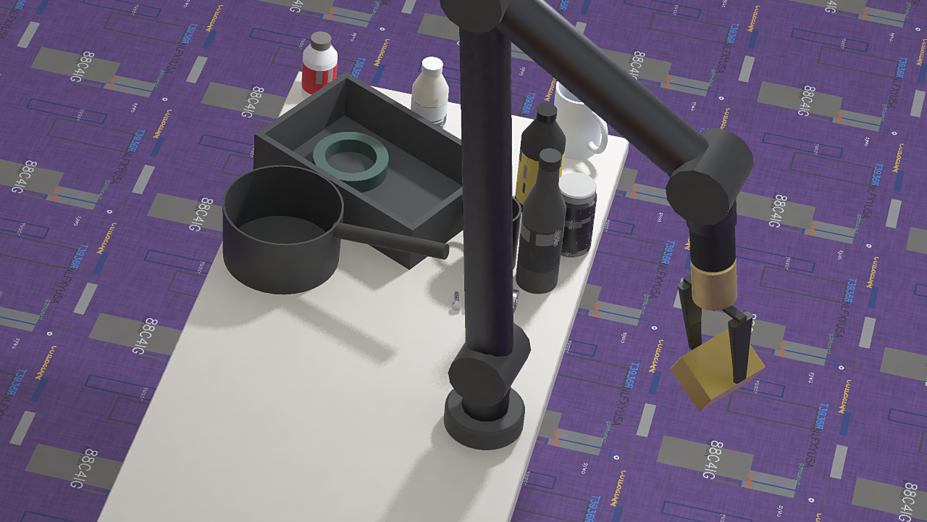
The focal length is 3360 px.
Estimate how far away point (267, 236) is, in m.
4.787
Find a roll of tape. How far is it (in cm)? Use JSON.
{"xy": [358, 146], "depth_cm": 493.1}
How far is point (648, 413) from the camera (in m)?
5.488
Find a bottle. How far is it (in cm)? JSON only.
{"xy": [542, 228], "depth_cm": 466.0}
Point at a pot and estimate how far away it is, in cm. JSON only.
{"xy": [295, 230], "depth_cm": 480.0}
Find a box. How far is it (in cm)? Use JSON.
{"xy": [712, 371], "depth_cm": 427.7}
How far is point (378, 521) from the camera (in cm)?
439.5
